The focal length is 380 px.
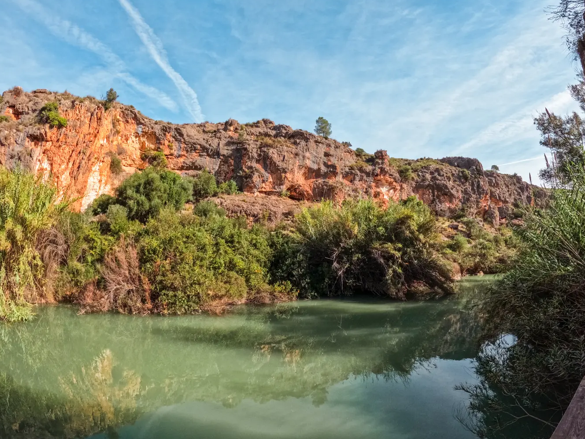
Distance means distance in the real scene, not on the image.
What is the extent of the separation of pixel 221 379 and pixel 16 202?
29.0 feet

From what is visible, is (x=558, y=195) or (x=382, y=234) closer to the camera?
(x=558, y=195)

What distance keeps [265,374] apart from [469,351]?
5.06m

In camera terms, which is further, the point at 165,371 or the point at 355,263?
the point at 355,263

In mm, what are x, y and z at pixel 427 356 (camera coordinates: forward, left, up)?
(8570, -3155, -3192)

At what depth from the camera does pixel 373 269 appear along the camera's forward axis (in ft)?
57.0

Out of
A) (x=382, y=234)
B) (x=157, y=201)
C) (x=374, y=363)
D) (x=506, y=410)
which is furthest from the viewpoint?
(x=157, y=201)

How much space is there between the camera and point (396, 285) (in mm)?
16343

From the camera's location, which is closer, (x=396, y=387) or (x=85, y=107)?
(x=396, y=387)

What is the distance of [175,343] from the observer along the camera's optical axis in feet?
31.4

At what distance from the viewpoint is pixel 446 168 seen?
4878cm

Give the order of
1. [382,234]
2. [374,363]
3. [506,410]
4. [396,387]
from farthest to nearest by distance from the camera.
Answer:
[382,234]
[374,363]
[396,387]
[506,410]

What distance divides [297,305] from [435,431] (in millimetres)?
10388

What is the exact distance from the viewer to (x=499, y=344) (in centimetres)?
791

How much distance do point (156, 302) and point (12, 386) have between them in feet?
20.7

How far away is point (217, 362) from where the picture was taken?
8.14 metres

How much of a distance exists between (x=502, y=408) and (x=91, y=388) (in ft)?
22.5

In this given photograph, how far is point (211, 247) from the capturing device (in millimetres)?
14648

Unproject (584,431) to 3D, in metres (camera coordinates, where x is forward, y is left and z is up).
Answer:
(1.96, -1.59, -1.16)

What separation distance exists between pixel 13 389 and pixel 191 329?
4.77 metres

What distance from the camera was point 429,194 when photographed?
45.2m

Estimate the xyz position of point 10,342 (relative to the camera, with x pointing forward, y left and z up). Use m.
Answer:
(9.58, 7.04, -3.07)

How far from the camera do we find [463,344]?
951 cm
